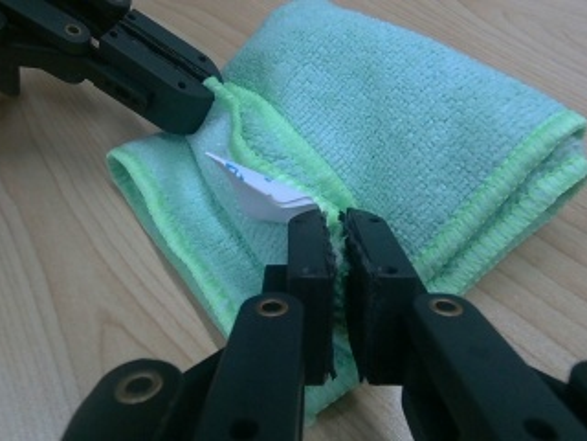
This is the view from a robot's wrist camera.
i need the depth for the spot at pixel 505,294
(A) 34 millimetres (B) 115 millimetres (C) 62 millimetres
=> (B) 115 millimetres
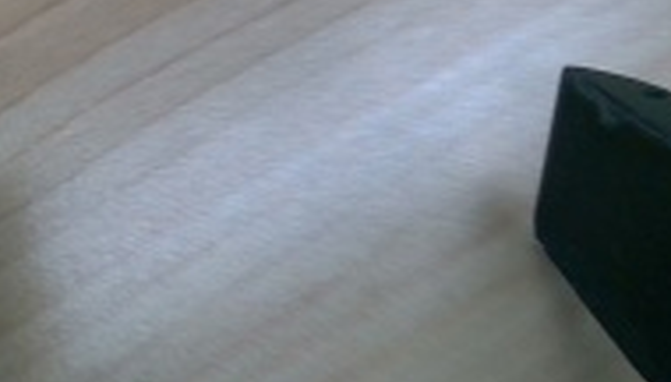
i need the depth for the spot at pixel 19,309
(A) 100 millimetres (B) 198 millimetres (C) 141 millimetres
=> (A) 100 millimetres
